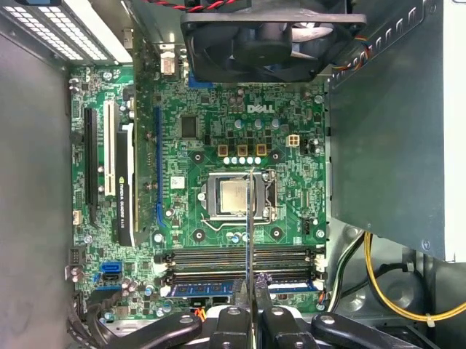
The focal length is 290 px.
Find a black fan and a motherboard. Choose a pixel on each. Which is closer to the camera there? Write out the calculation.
Black fan: at (274, 40), depth ≈ 16.6 cm
Motherboard: at (172, 148), depth ≈ 27.7 cm
Compare the depths: 16.6 < 27.7
Closer to the camera: black fan
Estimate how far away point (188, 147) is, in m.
0.277
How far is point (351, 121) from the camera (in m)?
0.246
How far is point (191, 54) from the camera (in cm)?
18.2
